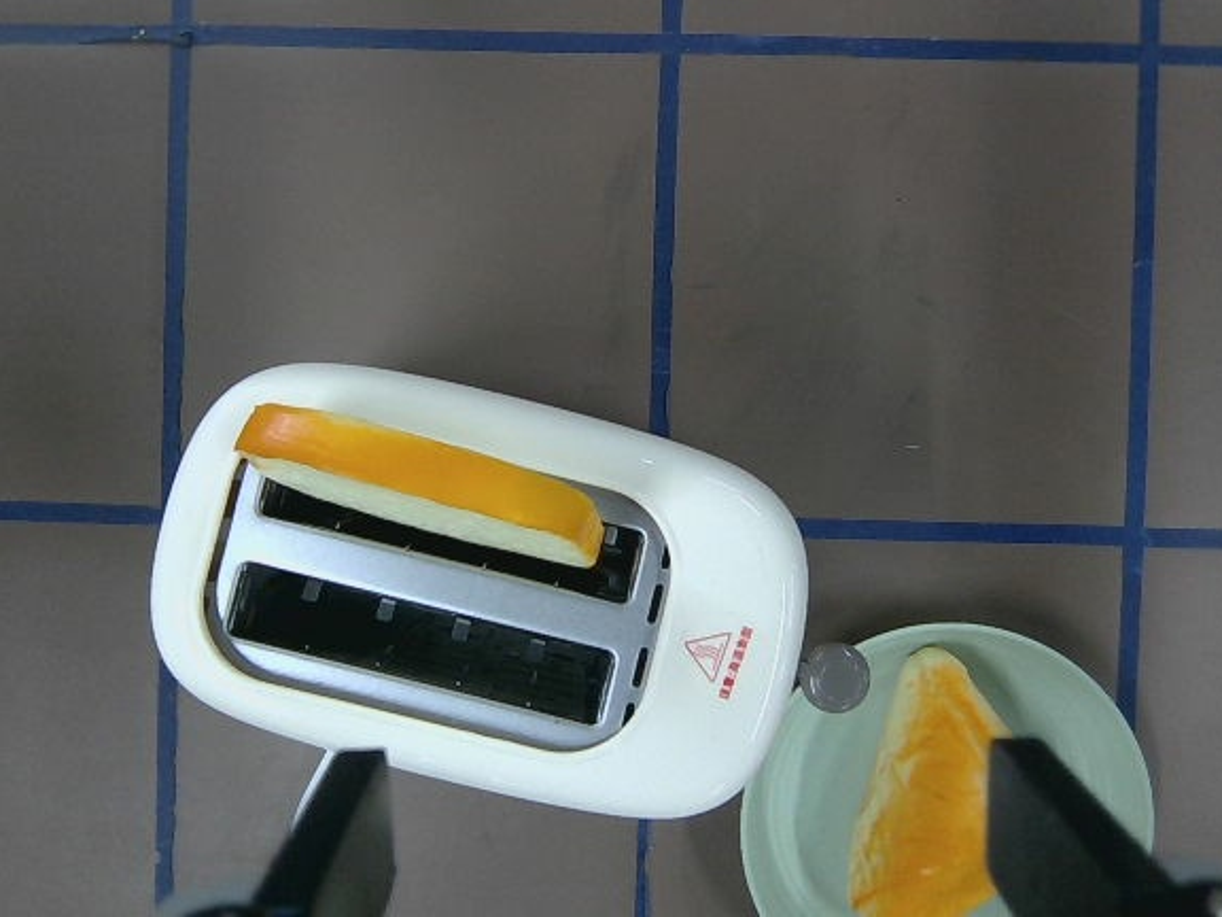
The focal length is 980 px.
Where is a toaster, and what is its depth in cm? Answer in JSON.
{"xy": [620, 684], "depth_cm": 33.4}
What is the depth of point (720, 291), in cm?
49.4
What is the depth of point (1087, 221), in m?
0.492
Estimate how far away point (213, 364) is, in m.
0.495
